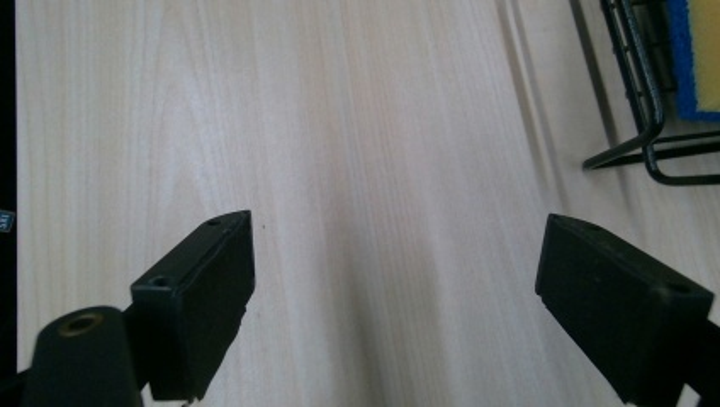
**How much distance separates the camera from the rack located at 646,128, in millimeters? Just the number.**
122

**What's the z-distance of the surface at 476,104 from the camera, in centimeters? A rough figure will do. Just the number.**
16

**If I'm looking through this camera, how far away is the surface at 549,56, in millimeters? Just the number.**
168

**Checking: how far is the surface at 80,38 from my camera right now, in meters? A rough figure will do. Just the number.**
0.17

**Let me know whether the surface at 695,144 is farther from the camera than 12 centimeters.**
yes

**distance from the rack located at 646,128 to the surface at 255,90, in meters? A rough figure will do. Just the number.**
0.15

